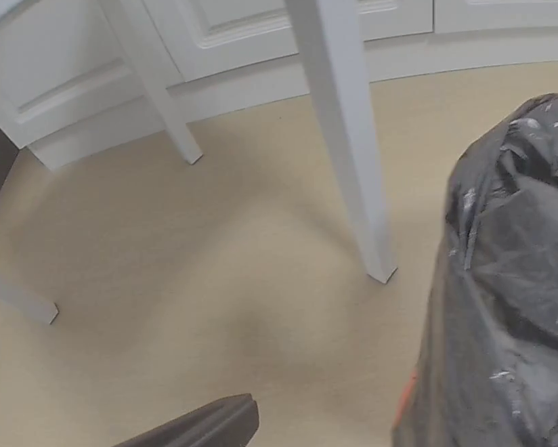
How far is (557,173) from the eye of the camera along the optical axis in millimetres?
120

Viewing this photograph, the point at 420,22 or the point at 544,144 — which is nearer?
the point at 544,144

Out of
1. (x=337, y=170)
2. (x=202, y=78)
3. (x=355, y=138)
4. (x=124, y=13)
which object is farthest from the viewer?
(x=202, y=78)

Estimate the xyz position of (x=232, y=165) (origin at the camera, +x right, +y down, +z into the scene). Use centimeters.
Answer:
(-7.2, -8.7, 55.3)

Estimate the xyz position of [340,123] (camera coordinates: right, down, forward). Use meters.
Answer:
(0.033, -0.057, 0.196)

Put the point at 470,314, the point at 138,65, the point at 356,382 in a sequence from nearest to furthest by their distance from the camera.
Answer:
the point at 470,314 < the point at 356,382 < the point at 138,65

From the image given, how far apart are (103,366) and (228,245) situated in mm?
227

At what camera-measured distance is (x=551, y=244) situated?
8.9 cm

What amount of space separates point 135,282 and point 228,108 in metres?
0.324

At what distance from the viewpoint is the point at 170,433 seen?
0.077 m

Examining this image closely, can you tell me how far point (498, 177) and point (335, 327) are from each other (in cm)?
27.7

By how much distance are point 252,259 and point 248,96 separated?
0.996 feet

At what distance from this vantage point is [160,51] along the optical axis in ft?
1.726

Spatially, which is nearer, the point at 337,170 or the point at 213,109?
the point at 337,170

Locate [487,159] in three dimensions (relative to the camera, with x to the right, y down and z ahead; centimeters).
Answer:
(8.2, -2.7, 12.3)

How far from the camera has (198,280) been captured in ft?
1.500

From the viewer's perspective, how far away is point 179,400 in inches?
14.96

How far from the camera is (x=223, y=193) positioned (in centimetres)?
52.6

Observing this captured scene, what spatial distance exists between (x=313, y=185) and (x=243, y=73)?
23.5 cm

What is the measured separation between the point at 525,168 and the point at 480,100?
17.21 inches

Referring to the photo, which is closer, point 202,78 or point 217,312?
point 217,312

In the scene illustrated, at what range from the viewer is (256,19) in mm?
483

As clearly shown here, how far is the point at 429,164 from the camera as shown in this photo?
1.425 ft
